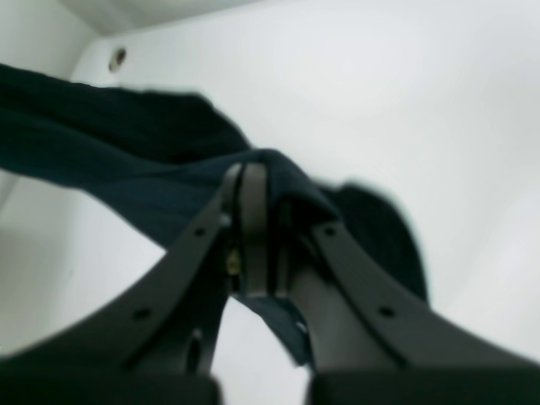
Estimate depth: the spot at x=185, y=280. Measure in centimeters. -> Approximately 6.5 cm
Estimate depth: the spot at x=493, y=69. Measure in centimeters. -> Approximately 33.2 cm
Estimate depth: the spot at x=486, y=296. Measure in centimeters. -> Approximately 28.0 cm
Estimate depth: the spot at x=496, y=297. Measure in centimeters. -> Approximately 27.6 cm
Estimate depth: the spot at x=390, y=50. Measure in centimeters. -> Approximately 39.9 cm
